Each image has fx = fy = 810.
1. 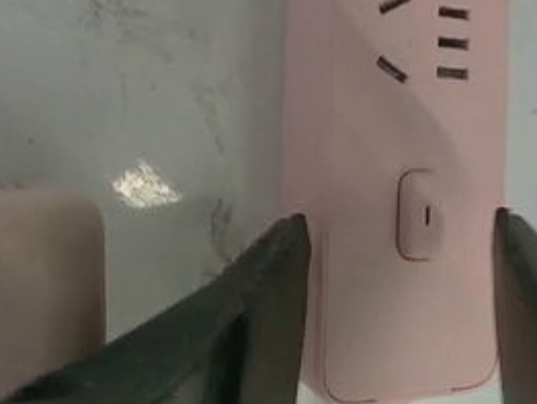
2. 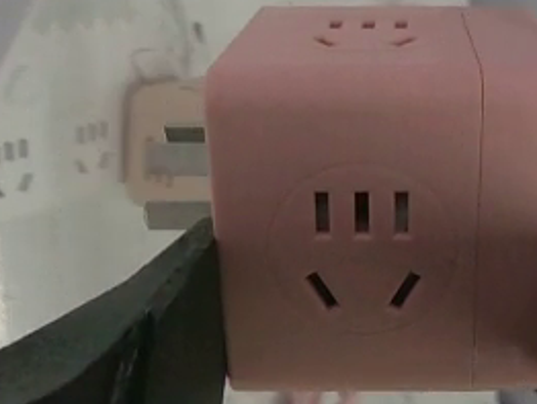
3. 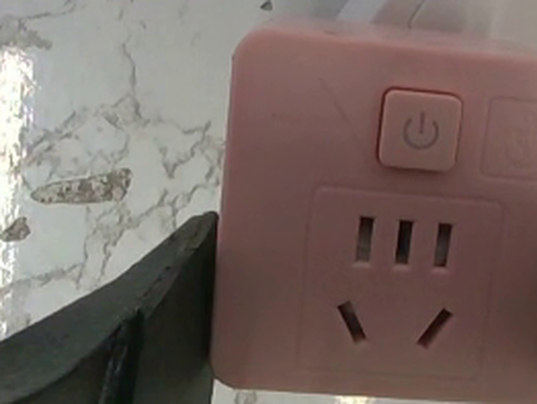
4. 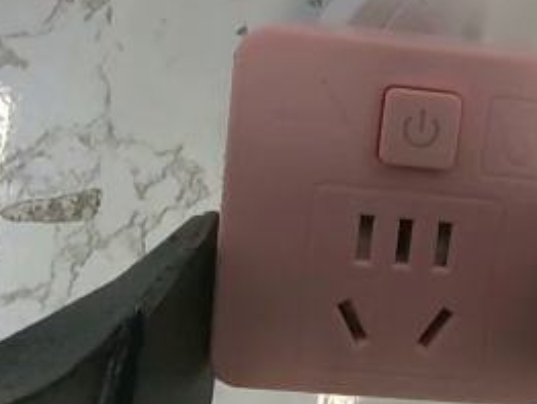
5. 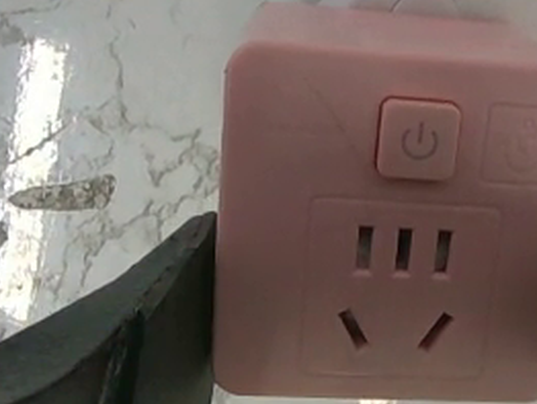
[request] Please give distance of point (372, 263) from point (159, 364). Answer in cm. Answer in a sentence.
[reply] The distance of point (372, 263) from point (159, 364) is about 3.8 centimeters.
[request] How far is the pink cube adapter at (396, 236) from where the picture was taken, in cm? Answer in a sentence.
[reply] Relative to the camera, the pink cube adapter at (396, 236) sits at a depth of 12.5 centimeters.
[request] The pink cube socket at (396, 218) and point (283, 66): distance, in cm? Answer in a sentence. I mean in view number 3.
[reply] In the real scene, the pink cube socket at (396, 218) and point (283, 66) are separated by 2.9 centimeters, point to point.
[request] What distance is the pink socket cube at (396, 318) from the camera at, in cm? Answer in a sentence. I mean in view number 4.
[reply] From where the picture was taken, the pink socket cube at (396, 318) is about 13.0 centimeters away.
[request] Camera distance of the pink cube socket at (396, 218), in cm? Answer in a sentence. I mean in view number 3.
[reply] Along the camera's viewing axis, the pink cube socket at (396, 218) is 12.6 centimeters out.
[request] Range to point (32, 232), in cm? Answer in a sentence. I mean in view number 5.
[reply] Point (32, 232) sits 22.5 centimeters from the camera.
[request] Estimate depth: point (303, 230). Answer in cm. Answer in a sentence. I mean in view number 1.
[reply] The picture puts point (303, 230) at a depth of 14.2 centimeters.
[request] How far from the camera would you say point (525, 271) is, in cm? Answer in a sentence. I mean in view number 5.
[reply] Point (525, 271) is at a depth of 12.6 centimeters.
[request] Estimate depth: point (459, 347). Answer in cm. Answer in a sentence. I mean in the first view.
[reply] Seen from the camera, point (459, 347) lies at a depth of 16.7 centimeters.
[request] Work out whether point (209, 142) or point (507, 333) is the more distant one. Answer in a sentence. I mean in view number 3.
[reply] Between point (209, 142) and point (507, 333), the object deeper in the scene is point (209, 142).
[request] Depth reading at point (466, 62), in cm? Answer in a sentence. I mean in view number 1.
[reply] From where the picture was taken, point (466, 62) is about 16.4 centimeters away.
